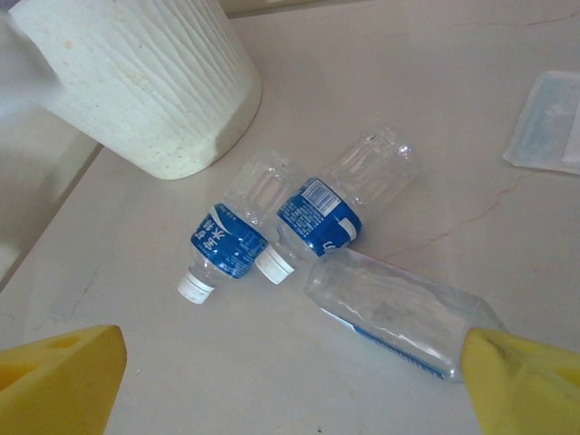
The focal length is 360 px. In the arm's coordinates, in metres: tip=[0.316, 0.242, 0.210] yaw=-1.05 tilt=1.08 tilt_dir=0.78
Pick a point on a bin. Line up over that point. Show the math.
Bin: at (136, 82)
Spot straight below the gripper: (414, 401)
Error right in the image ≈ -0.194 m
Error up in the image ≈ 0.274 m
Image right, in the arm's axes = (cos(yaw), sin(yaw)) = (cos(-1.05), sin(-1.05)) = (0.498, -0.867)
Image up, in the arm's axes = (-sin(yaw), cos(yaw)) = (0.867, 0.498)
Move = error right × image right + error up × image up = -0.194 × (0.498, -0.867) + 0.274 × (0.867, 0.498) = (0.141, 0.305) m
Target = tip + move = (0.316, 0.242) + (0.141, 0.305) = (0.457, 0.547) m
Distance to move = √(0.141² + 0.305²) = 0.336 m
Lined up already (within 0.02 m)? 0.336 ≥ 0.02, so no
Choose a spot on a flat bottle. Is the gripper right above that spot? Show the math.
Flat bottle: at (398, 318)
Spot straight below the gripper: (414, 401)
Error right in the image ≈ 0.006 m (measured parallel to the ground, though from here the point appears left of the landing spot)
Error up in the image ≈ 0.044 m
Image right, in the arm's axes = (cos(yaw), sin(yaw)) = (cos(-1.05), sin(-1.05)) = (0.498, -0.867)
Image up, in the arm's axes = (-sin(yaw), cos(yaw)) = (0.867, 0.498)
Move = error right × image right + error up × image up = 0.006 × (0.498, -0.867) + 0.044 × (0.867, 0.498) = (0.041, 0.017) m
Target = tip + move = (0.316, 0.242) + (0.041, 0.017) = (0.357, 0.259) m
Distance to move = √(0.041² + 0.017²) = 0.044 m
Lined up (within 0.02 m)? 0.044 ≥ 0.02, so no
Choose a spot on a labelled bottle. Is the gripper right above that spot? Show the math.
Labelled bottle: at (225, 236)
Spot straight below the gripper: (414, 401)
Error right in the image ≈ -0.131 m
Error up in the image ≈ 0.131 m
Image right, in the arm's axes = (cos(yaw), sin(yaw)) = (cos(-1.05), sin(-1.05)) = (0.498, -0.867)
Image up, in the arm's axes = (-sin(yaw), cos(yaw)) = (0.867, 0.498)
Move = error right × image right + error up × image up = -0.131 × (0.498, -0.867) + 0.131 × (0.867, 0.498) = (0.048, 0.179) m
Target = tip + move = (0.316, 0.242) + (0.048, 0.179) = (0.364, 0.421) m
Distance to move = √(0.048² + 0.179²) = 0.185 m
Lined up (within 0.02 m)? 0.185 ≥ 0.02, so no
